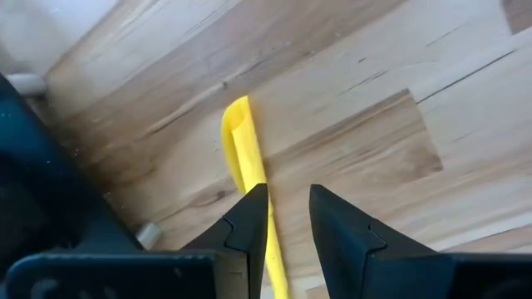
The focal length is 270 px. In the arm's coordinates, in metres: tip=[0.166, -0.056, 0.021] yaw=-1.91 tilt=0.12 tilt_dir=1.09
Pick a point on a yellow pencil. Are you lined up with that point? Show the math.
Yellow pencil: pixel (247, 167)
Going straight down, the gripper lands at: (294, 170)
Error right in the picture ≈ -0.023 m
Error up in the picture ≈ 0.002 m
Picture right, in the arm's axes = (cos(yaw), sin(yaw)) = (cos(-1.91), sin(-1.91)) = (-0.333, -0.943)
Picture up, in the arm's axes = (-sin(yaw), cos(yaw)) = (0.943, -0.333)
Move = error right × picture right + error up × picture up = -0.023 × (-0.333, -0.943) + 0.002 × (0.943, -0.333) = (0.010, 0.021) m
New position = tip + move = (0.166, -0.056) + (0.010, 0.021) = (0.176, -0.035) m
Length of the move = √(0.010² + 0.021²) = 0.023 m
Lined up (within 0.02 m)? 0.023 ≥ 0.02, so no
